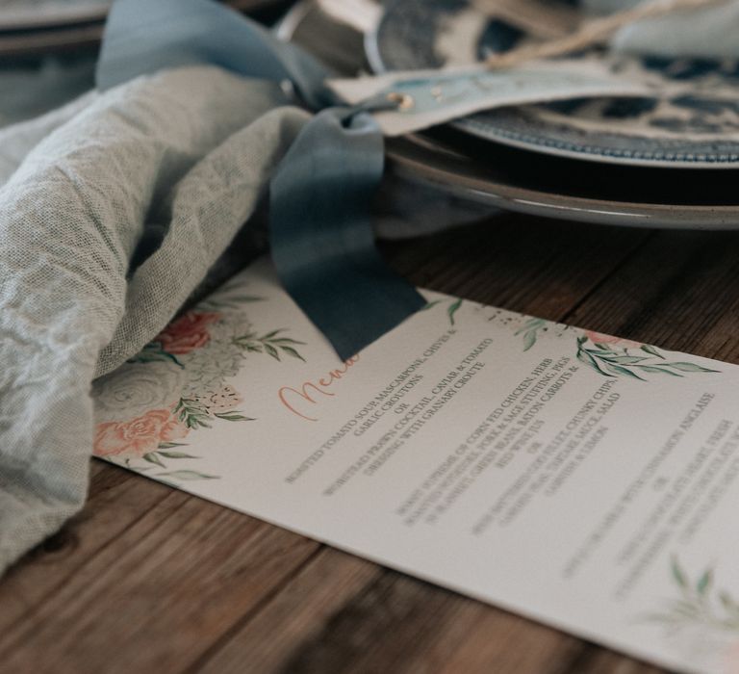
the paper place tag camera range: 38 cm
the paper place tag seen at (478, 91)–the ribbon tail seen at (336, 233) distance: 6 cm
